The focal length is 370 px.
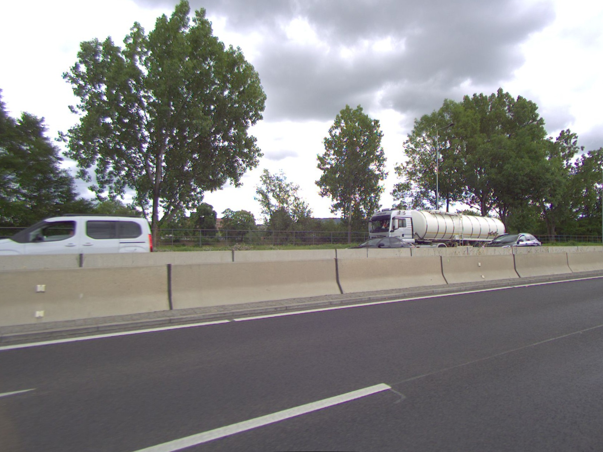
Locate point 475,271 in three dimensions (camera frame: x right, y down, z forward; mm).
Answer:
(5111, 1294, 10666)

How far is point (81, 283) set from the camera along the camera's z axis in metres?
5.81

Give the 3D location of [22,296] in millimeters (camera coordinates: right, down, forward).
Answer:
(-3967, 963, 5469)

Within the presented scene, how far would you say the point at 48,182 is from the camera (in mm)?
27790

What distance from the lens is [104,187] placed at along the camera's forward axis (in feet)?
99.7

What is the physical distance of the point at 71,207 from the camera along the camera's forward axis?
2845cm

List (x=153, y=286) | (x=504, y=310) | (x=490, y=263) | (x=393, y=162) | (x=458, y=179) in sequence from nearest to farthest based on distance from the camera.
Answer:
1. (x=153, y=286)
2. (x=504, y=310)
3. (x=490, y=263)
4. (x=458, y=179)
5. (x=393, y=162)

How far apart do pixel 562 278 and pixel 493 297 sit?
5.04 metres

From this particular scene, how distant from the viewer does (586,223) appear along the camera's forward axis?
66.7m

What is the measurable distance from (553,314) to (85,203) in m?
31.9

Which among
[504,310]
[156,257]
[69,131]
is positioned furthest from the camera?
[69,131]

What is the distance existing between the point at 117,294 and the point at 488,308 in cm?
660

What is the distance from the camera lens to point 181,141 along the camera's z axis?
97.7 feet

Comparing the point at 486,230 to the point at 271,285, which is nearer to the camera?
the point at 271,285

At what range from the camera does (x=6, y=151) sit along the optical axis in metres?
23.4

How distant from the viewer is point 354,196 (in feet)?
149

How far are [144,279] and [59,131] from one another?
26.7 metres

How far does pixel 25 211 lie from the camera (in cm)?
2582

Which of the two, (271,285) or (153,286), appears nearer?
(153,286)

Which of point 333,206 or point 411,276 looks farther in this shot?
point 333,206

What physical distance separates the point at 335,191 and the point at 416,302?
102 feet

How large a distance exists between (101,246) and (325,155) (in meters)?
30.7

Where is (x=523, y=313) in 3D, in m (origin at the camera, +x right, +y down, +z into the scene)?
(4.07, 1.55, 6.62)
